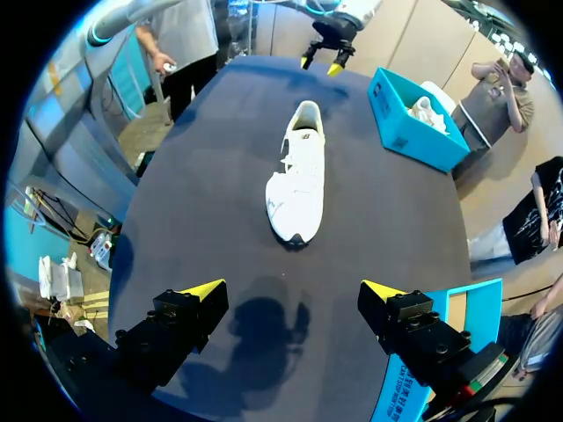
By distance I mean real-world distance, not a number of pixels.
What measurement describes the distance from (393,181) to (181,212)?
51.4 cm

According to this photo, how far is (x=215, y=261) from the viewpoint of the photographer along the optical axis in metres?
0.312

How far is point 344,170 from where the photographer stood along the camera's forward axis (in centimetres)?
42.3

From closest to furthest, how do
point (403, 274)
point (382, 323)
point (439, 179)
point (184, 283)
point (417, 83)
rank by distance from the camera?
point (382, 323) < point (184, 283) < point (403, 274) < point (439, 179) < point (417, 83)

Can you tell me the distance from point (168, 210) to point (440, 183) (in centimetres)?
77.5

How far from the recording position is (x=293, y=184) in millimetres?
304

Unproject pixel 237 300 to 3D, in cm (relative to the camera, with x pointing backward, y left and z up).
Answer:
(-29.1, 9.9, -14.8)

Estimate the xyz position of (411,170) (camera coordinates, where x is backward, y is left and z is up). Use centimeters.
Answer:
(-46.3, -34.9, 13.5)

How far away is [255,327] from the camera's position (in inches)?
10.90

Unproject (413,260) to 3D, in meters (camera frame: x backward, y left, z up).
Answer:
(-0.357, -0.275, -0.103)

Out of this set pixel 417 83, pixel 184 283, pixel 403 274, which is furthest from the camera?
pixel 417 83

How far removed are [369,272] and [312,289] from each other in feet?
0.401

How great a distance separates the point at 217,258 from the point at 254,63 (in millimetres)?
848

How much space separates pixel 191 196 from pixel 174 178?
77 millimetres

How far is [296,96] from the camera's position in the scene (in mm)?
528

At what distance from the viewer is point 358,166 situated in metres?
0.435

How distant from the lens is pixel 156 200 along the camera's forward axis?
1.108 feet

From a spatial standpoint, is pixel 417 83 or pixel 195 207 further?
pixel 417 83

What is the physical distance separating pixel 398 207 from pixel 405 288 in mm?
194

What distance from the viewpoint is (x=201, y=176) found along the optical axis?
1.226 ft

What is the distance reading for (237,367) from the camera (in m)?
0.240

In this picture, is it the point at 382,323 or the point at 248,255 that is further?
the point at 248,255

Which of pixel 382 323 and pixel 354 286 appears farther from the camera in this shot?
pixel 354 286
